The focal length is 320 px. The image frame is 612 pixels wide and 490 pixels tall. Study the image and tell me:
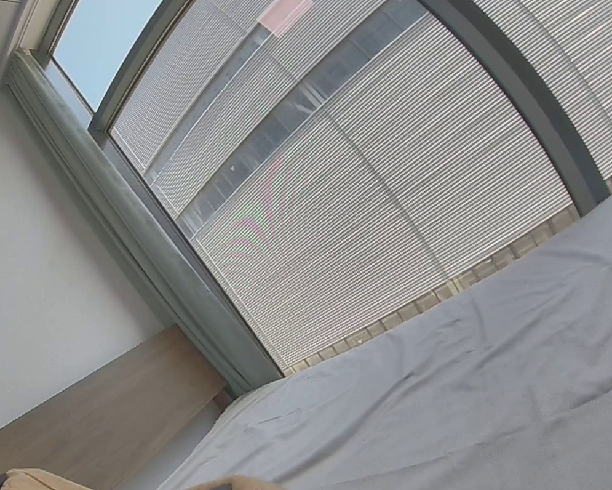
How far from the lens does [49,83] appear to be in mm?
1407

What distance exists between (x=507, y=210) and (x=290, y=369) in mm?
1089

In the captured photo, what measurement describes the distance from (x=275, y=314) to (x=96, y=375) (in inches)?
31.67

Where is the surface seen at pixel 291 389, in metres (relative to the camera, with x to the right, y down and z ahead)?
(-0.041, 0.520, 1.087)

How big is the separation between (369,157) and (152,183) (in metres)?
1.071

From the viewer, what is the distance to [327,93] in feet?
3.970

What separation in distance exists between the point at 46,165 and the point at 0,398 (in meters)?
1.344

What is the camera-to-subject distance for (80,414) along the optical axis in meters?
0.798

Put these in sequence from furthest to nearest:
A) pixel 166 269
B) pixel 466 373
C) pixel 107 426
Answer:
pixel 166 269 → pixel 107 426 → pixel 466 373

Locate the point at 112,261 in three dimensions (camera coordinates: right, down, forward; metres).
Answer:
(-0.972, 0.048, 1.430)

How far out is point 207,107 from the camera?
138.1 centimetres

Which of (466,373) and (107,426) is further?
(107,426)

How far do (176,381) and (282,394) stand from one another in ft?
1.578

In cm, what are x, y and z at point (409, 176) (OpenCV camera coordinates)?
(37.0, -24.9, 116.4)

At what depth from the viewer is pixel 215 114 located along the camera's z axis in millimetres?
1377

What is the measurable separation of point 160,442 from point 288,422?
1.819 ft

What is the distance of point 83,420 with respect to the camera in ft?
2.593

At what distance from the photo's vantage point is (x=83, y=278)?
123.5 centimetres

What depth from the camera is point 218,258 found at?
147.7cm

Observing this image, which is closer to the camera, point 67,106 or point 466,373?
point 466,373

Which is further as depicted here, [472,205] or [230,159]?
[230,159]

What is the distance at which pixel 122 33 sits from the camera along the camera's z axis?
1441mm

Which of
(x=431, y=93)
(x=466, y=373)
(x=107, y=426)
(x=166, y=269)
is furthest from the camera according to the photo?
(x=166, y=269)
